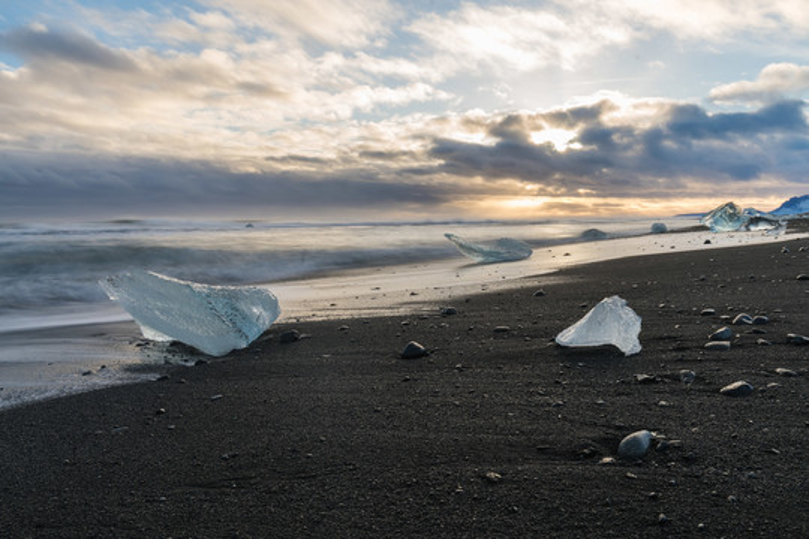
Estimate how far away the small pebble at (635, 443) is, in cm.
188.5
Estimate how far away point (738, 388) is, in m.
2.395
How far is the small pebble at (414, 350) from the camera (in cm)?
360.3
